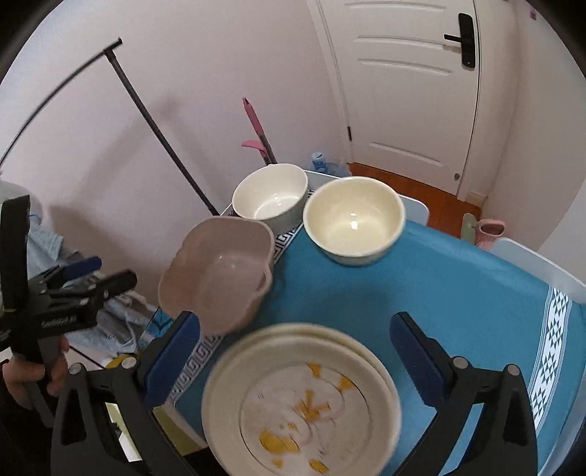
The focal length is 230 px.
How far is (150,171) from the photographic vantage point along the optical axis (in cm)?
58.0

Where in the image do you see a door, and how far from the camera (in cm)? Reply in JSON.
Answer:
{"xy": [403, 91], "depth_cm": 83.2}

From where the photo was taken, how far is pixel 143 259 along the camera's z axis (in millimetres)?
670

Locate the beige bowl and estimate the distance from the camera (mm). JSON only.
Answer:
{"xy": [219, 275], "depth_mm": 313}

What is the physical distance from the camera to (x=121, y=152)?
0.475 m

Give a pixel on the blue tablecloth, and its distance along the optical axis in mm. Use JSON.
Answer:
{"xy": [457, 293], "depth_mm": 202}

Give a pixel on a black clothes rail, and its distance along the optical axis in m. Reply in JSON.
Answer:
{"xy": [154, 124], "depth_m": 0.399}

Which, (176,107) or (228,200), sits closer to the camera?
(176,107)

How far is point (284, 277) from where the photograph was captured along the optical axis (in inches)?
11.13

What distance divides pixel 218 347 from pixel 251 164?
2.680ft

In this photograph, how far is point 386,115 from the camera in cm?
102.2

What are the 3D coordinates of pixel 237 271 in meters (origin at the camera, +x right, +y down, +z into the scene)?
(-0.078, 0.028, 0.309)

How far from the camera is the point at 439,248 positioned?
0.779 feet

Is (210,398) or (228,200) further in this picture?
(228,200)

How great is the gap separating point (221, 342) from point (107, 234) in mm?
591

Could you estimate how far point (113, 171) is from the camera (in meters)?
0.478

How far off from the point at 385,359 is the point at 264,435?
144 millimetres

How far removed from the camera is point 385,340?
0.673 feet

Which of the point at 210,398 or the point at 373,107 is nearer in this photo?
the point at 210,398

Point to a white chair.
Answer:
[530, 264]

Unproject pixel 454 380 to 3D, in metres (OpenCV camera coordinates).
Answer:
(0.056, 0.045, 0.053)

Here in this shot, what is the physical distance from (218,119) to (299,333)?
2.572 feet
